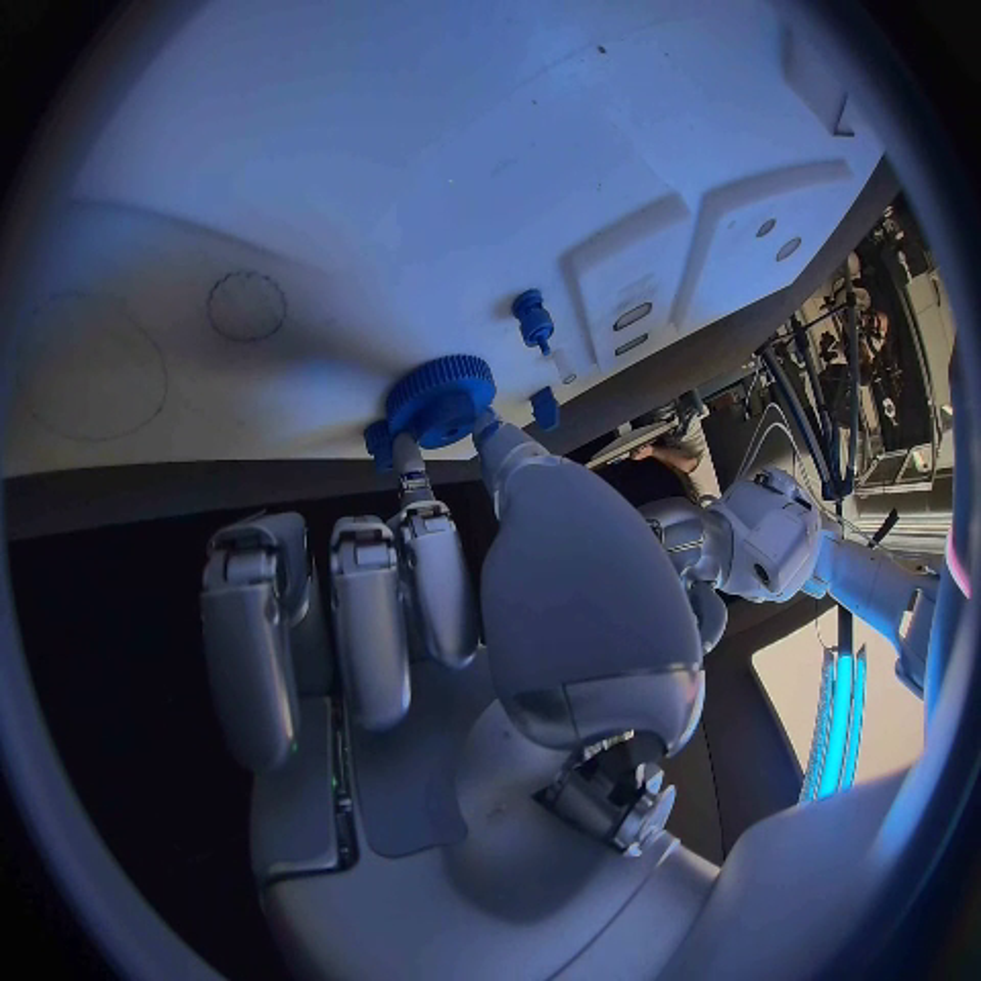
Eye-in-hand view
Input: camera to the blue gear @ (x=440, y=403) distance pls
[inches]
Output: 5.1
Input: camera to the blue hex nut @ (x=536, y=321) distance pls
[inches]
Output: 4.0
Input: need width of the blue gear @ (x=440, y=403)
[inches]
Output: 2.2
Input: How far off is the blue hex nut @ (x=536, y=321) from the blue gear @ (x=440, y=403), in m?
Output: 0.055
